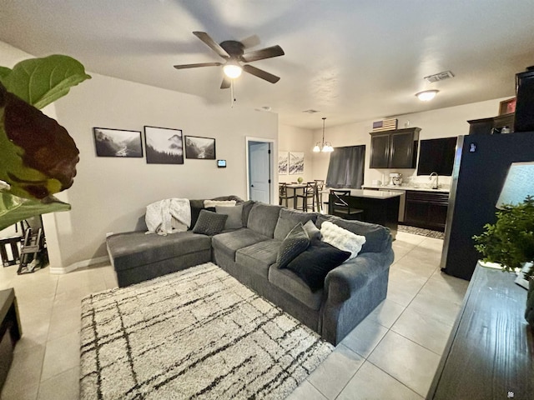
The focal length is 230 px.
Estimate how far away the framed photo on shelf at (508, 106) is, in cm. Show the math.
Opposite edges: (515, 98), (499, 114)
Real size ≈ 33.6 cm
Size in the image = √((515 - 499)² + (114 - 98)²) = 23 px
Depth = focal length × real size / size in the image = 230 × 33.6 / 23 = 336.0 cm
